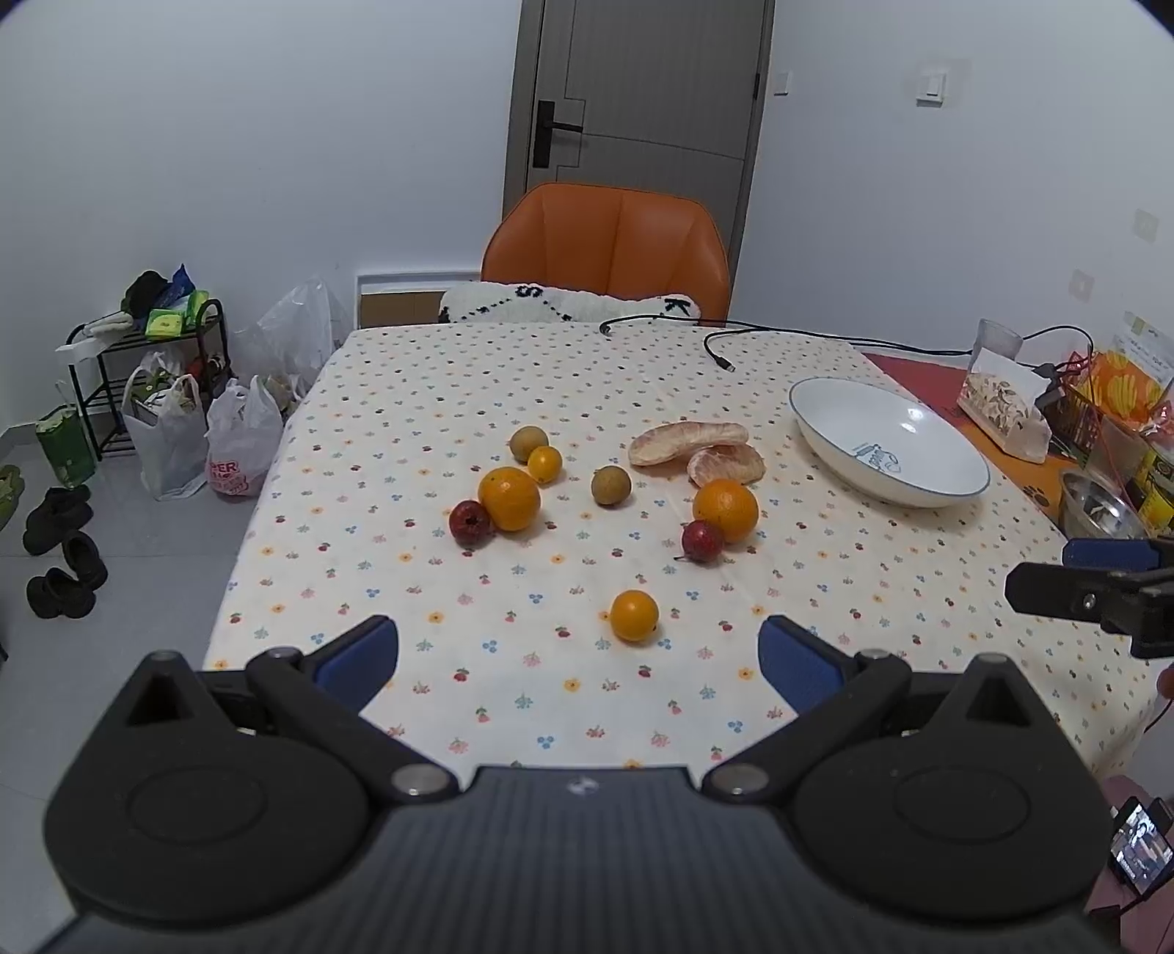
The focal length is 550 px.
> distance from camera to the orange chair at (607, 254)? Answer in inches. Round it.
41 in
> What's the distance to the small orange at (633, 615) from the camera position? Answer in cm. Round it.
27 cm
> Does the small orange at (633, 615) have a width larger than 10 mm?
Yes
